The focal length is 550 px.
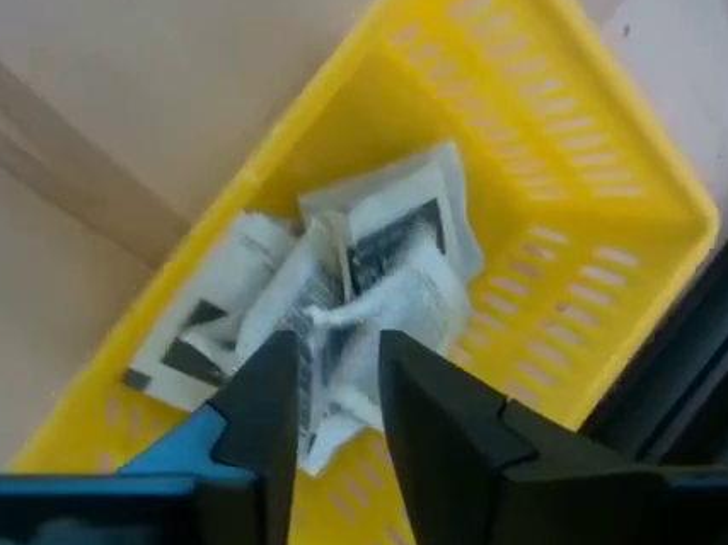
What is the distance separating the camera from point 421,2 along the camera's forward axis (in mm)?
138

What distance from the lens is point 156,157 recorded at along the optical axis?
14.6cm

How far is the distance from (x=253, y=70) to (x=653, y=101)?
154mm

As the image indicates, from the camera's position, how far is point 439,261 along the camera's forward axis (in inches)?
6.58

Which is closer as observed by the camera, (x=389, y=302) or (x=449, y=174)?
(x=389, y=302)

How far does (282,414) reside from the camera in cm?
7.3

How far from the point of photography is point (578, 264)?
0.18 meters

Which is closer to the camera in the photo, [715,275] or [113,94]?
[113,94]

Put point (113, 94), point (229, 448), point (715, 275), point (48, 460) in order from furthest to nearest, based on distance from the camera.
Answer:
point (715, 275) → point (113, 94) → point (48, 460) → point (229, 448)

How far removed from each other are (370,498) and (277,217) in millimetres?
90

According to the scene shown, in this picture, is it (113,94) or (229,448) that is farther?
(113,94)

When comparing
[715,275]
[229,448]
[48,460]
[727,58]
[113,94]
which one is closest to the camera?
[229,448]

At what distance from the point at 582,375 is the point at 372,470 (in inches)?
2.66

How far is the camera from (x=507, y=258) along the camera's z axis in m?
0.20

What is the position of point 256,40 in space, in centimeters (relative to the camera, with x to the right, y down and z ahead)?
(-3.0, -6.5, 15.1)

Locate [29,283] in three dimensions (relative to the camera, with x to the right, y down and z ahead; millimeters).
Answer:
(-89, 3, 138)

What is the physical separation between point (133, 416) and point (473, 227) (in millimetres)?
122

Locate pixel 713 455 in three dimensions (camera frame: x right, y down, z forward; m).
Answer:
(0.151, 0.080, 0.260)

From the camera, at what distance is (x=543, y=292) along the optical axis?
0.597ft

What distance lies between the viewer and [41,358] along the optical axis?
0.14 meters

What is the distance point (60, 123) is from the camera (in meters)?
0.13

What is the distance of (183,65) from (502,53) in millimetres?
82

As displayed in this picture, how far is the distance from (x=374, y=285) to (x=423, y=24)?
0.07 meters
